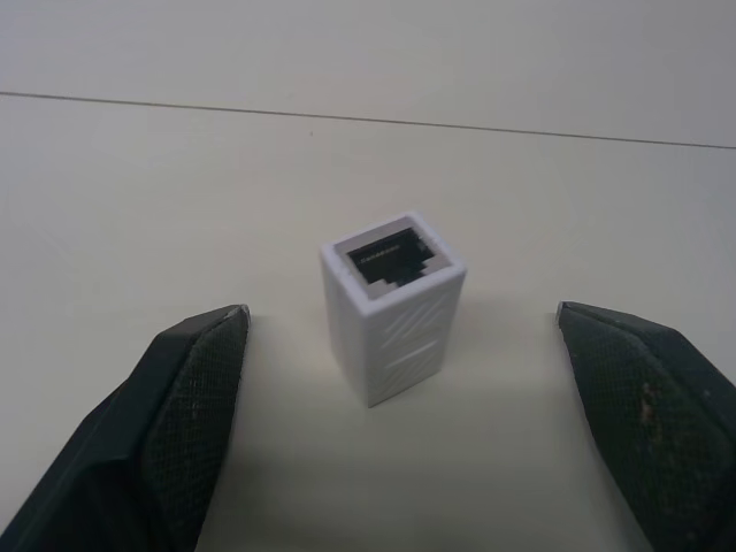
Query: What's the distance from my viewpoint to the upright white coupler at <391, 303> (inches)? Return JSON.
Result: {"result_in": 3.1}
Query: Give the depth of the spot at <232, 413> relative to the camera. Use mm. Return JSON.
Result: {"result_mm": 87}
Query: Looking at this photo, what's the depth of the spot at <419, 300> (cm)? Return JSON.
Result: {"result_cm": 8.2}
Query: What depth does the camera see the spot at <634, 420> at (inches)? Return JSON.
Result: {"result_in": 2.8}
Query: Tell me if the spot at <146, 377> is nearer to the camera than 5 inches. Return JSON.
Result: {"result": true}
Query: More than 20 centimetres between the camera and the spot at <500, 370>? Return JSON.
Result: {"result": false}
